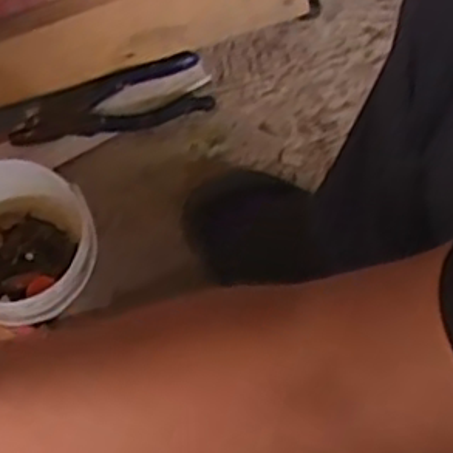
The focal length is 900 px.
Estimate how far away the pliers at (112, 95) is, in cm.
87.1
